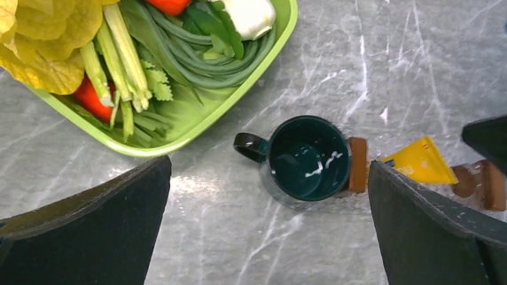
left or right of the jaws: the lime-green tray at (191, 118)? Left
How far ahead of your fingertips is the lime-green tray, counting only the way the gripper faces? 19.3 centimeters
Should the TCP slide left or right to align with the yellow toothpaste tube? Right
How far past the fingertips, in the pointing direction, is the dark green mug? 16.1 centimeters
